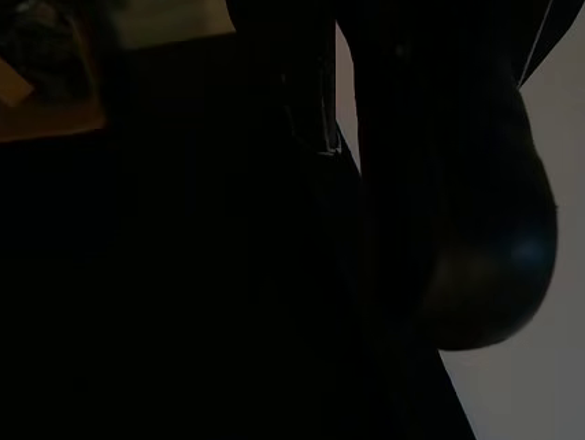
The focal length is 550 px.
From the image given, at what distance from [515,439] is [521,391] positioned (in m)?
0.03

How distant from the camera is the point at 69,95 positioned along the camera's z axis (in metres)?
0.78

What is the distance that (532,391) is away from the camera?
285mm

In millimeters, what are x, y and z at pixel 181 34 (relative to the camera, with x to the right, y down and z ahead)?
(-171, -288, 843)

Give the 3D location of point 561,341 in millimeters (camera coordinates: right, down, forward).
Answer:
(153, 70, 298)

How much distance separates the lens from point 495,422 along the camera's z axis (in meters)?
0.28

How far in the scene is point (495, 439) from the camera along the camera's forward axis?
0.28 m

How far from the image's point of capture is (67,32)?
72.6 cm

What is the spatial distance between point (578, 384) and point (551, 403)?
0.02m

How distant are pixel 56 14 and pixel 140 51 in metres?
0.16

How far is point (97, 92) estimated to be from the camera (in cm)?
75.0

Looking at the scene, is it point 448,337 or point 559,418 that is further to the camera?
point 559,418

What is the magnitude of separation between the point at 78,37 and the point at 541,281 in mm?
739

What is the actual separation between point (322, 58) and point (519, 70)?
0.092 ft

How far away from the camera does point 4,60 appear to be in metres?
0.73

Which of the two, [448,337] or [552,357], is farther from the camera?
[552,357]

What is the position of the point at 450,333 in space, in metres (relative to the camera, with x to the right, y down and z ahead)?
(0.018, 0.013, 0.061)

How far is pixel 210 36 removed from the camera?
2.787ft

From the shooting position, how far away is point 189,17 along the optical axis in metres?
0.83

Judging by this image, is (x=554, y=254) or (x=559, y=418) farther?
(x=559, y=418)

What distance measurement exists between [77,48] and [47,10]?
57 mm
